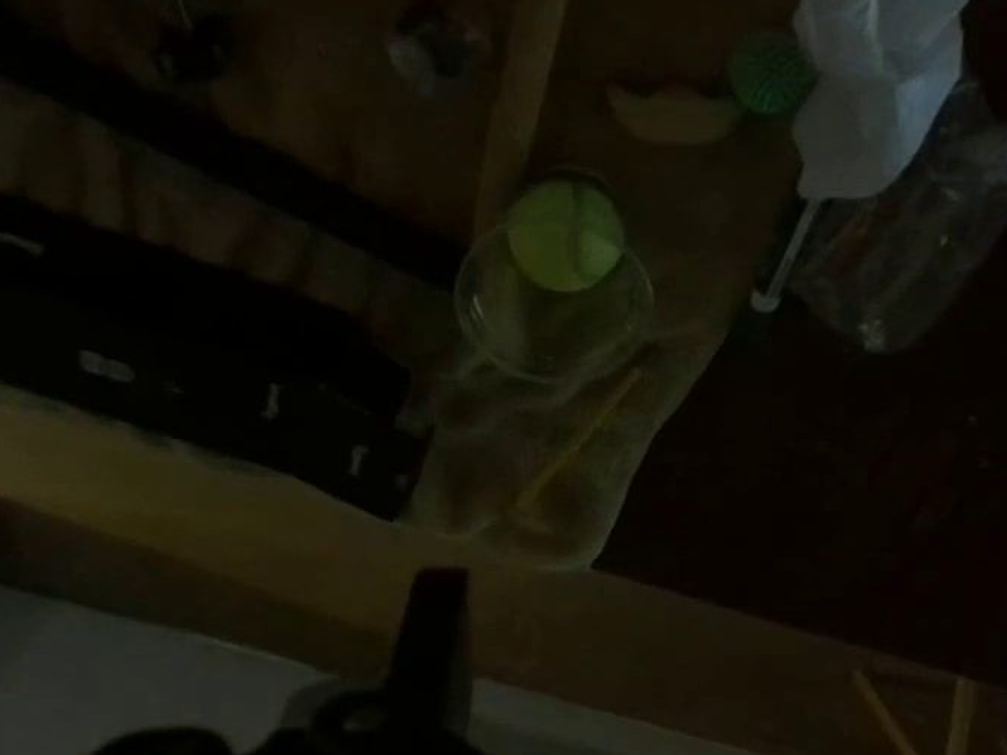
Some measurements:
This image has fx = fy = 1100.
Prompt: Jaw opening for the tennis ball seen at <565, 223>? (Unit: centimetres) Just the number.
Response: 5.8

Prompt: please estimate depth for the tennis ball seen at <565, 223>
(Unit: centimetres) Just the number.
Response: 55.1

